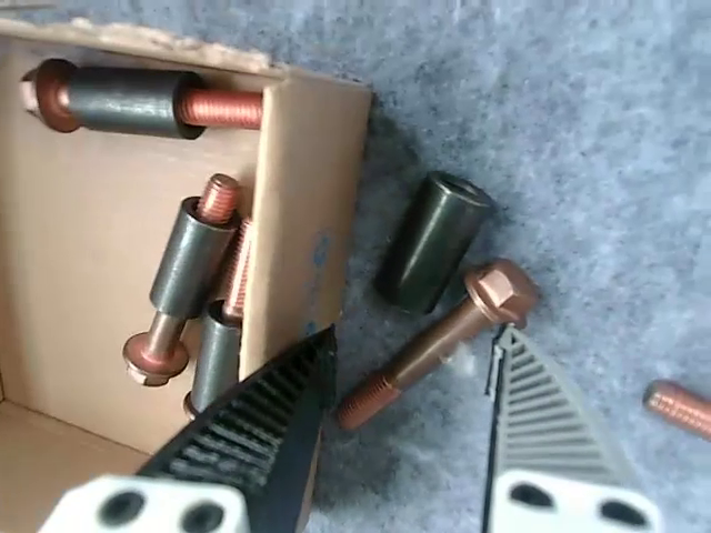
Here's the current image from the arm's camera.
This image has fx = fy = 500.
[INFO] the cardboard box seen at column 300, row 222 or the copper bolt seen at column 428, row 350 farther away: copper bolt
